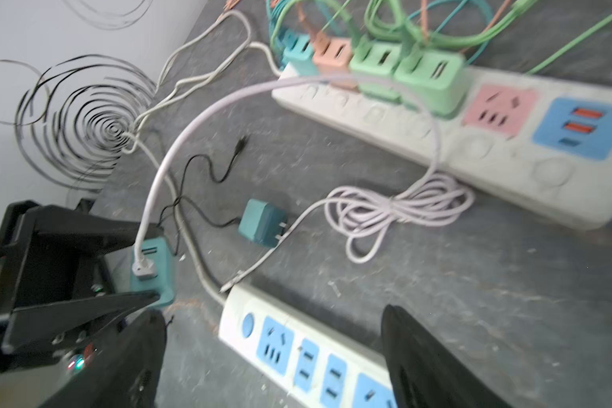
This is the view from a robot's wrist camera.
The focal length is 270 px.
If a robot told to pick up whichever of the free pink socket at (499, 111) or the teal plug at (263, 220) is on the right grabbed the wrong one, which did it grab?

the teal plug

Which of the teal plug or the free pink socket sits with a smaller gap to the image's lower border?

the teal plug

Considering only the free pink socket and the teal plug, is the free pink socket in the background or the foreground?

the foreground

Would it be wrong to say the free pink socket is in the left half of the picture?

yes

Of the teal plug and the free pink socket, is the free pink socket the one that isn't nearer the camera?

no

